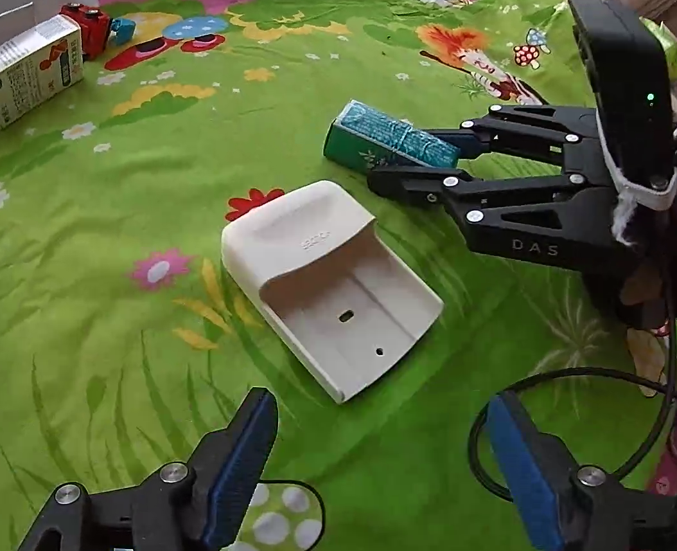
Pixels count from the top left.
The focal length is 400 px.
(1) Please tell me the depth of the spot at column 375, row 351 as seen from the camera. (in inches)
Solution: 6.5
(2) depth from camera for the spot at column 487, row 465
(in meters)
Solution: 0.154
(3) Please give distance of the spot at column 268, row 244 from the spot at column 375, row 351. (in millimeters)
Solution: 62
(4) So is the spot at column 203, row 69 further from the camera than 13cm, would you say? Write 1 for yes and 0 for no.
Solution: 1
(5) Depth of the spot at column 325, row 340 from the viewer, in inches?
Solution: 6.2
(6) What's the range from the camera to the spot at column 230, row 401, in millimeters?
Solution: 140
